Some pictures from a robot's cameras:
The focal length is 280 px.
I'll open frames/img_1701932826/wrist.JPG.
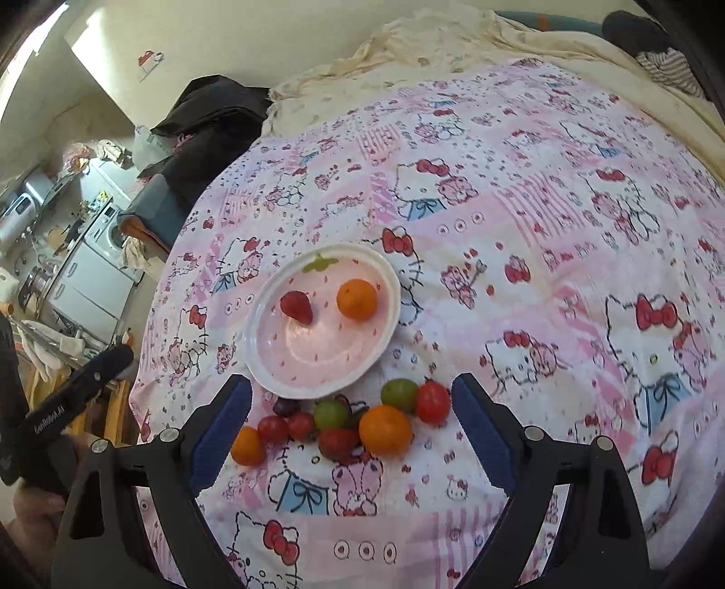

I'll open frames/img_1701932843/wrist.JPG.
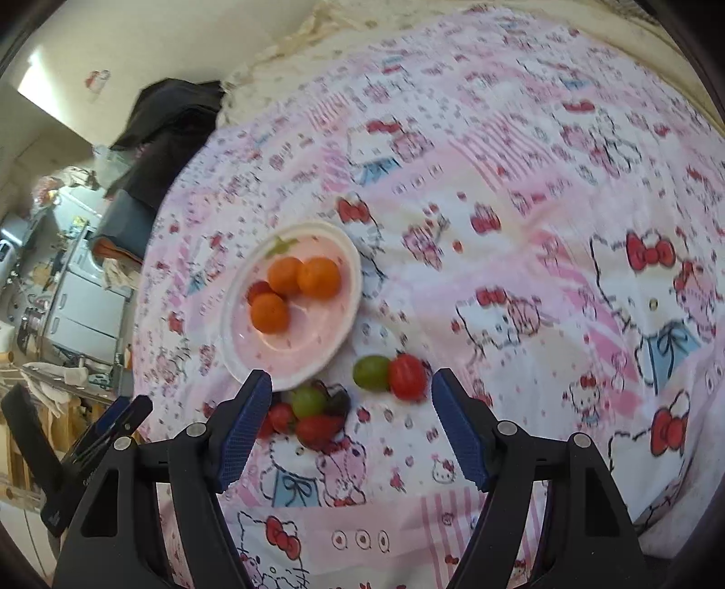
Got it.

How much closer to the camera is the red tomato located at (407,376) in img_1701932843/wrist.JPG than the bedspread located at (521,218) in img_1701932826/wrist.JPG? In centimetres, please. 5.7
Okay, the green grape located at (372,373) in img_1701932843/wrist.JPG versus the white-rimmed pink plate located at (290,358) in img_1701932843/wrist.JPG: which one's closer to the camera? green grape
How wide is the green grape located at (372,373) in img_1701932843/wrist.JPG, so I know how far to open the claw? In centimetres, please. 2.9
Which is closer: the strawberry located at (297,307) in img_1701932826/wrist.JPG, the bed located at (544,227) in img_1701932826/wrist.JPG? bed
